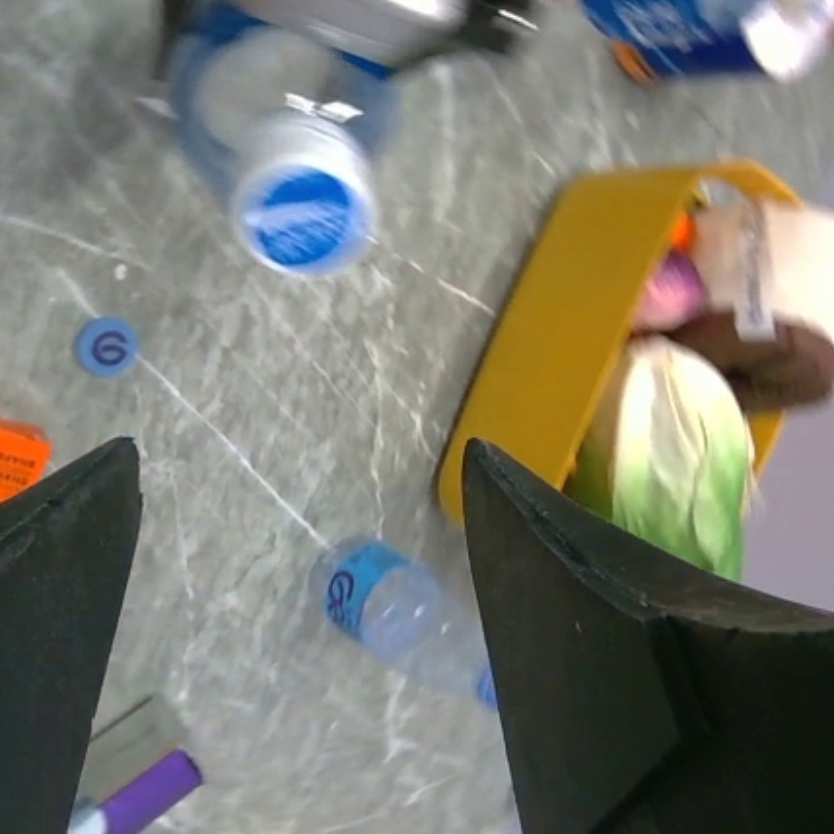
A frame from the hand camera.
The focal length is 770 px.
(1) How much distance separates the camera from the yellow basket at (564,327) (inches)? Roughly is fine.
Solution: It's roughly 19 inches from the lens.
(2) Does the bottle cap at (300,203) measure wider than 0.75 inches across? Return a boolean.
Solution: True
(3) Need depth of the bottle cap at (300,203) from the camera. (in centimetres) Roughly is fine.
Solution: 16 centimetres.
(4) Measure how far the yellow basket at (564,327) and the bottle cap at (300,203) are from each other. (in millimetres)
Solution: ~360 millimetres
